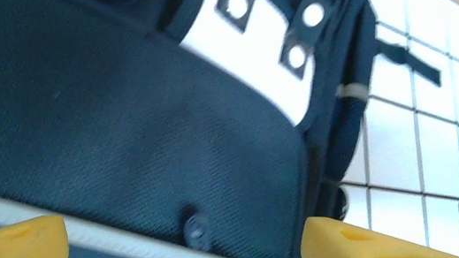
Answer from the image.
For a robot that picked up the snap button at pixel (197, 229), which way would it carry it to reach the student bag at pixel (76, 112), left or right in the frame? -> Left
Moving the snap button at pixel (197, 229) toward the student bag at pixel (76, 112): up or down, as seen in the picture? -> Up
